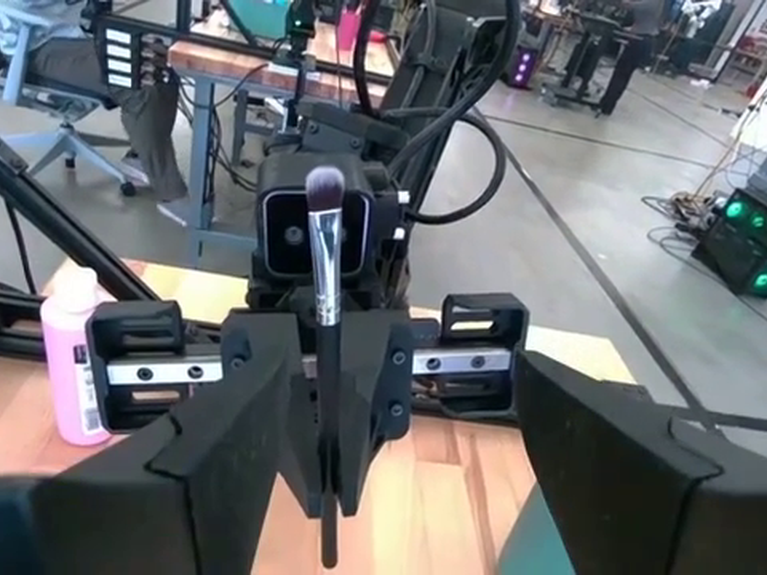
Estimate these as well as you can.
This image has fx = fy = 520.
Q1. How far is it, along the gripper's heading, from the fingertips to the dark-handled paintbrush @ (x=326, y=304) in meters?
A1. That'd be 0.026 meters.

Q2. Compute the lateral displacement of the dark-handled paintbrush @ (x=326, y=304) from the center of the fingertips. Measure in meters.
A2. I'd say 0.019 meters to the left.

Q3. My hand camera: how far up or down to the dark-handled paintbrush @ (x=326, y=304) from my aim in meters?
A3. About 0.004 meters up.

